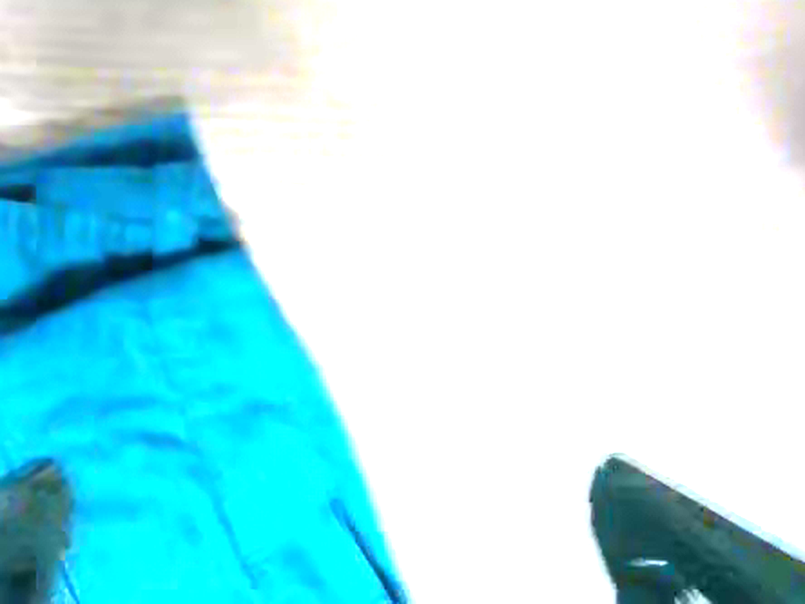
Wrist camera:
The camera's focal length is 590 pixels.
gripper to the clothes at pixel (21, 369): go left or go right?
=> Left.
